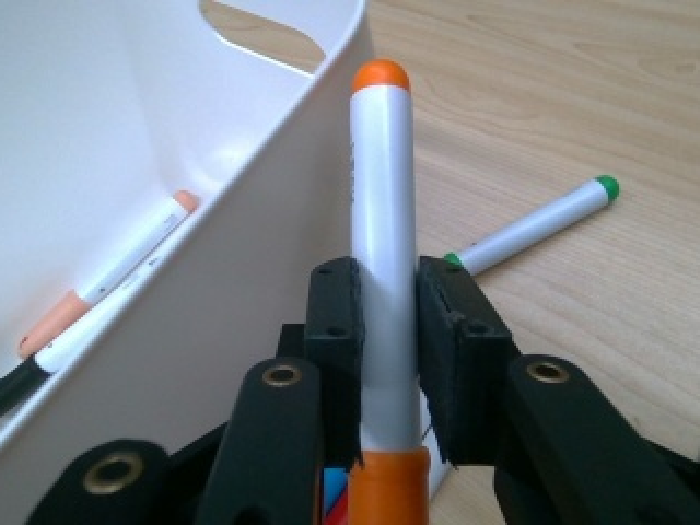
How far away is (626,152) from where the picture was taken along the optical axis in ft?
0.839

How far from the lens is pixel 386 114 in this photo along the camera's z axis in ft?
0.322

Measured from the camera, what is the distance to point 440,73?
0.313 m

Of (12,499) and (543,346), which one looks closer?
(12,499)

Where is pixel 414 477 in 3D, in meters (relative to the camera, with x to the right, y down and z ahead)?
(0.012, 0.040, 0.087)

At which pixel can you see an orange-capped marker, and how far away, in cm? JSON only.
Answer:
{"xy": [381, 239], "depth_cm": 9.4}

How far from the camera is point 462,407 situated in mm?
73

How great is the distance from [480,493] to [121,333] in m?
0.164

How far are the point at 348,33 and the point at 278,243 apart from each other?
0.197ft

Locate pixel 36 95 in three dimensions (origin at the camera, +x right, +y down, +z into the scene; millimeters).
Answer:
(-153, -82, 228)

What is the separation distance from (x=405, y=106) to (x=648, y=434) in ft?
0.588

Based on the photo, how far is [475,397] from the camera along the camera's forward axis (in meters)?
0.073

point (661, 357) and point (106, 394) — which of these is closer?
point (106, 394)

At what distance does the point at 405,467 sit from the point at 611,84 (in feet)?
0.908

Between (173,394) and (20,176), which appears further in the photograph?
(20,176)

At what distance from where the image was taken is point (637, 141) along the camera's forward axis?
0.844ft

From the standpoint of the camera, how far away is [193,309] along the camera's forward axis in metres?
0.122

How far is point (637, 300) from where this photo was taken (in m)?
0.220
